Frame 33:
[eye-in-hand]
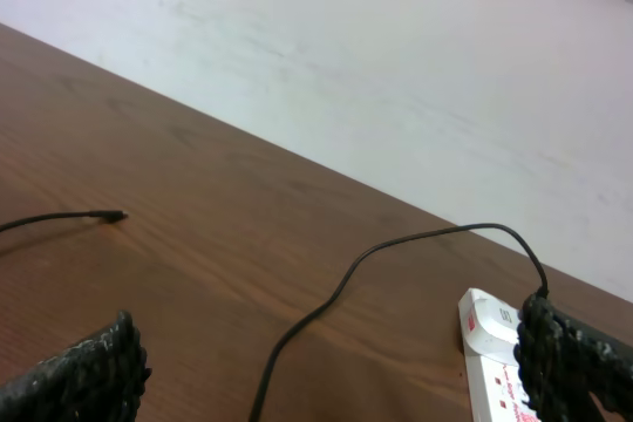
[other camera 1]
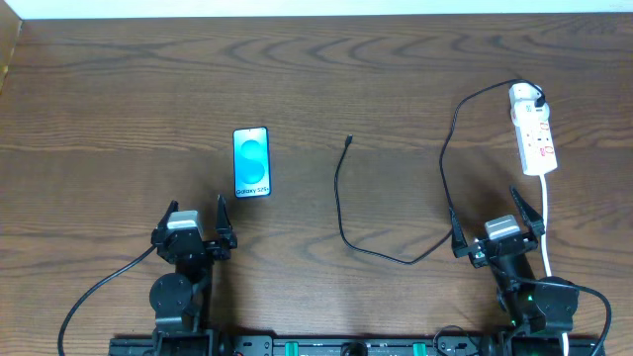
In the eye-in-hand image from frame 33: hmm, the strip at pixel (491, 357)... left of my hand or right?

right

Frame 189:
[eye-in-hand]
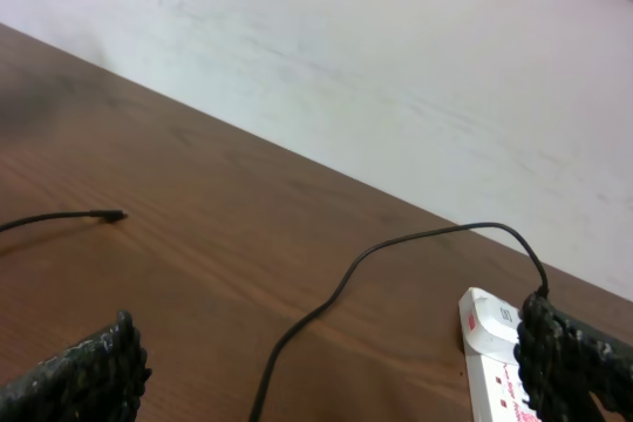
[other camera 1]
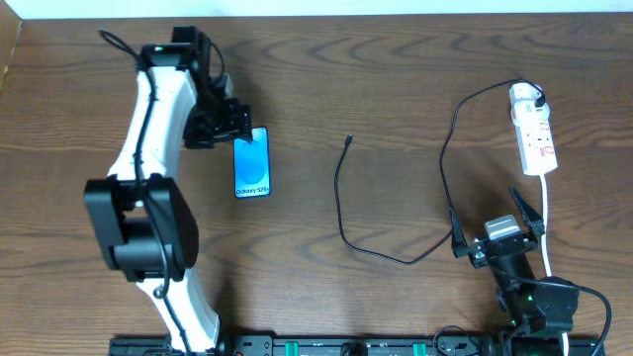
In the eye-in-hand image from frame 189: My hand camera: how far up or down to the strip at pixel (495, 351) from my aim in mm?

175 down

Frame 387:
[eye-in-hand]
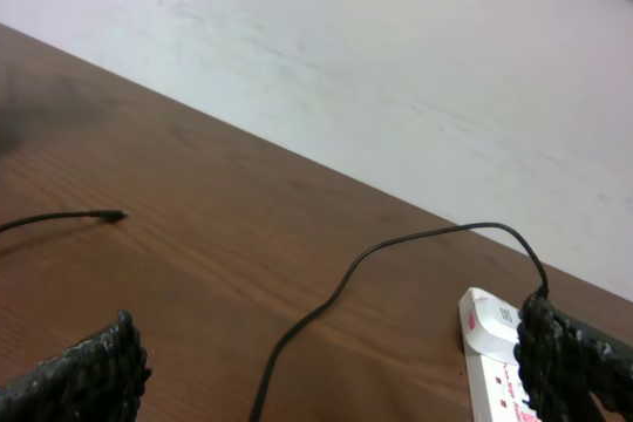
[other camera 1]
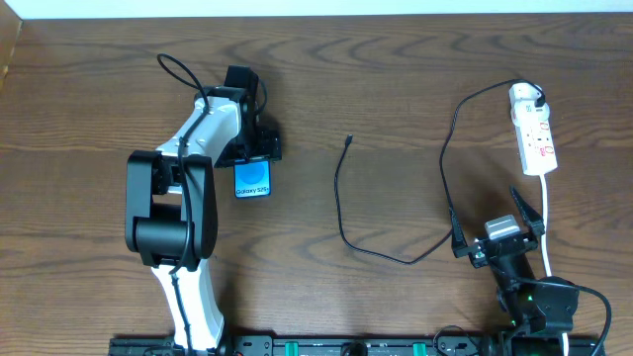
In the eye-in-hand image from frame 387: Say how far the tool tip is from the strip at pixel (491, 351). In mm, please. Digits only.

288

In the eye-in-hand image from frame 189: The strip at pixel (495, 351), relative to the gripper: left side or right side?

right

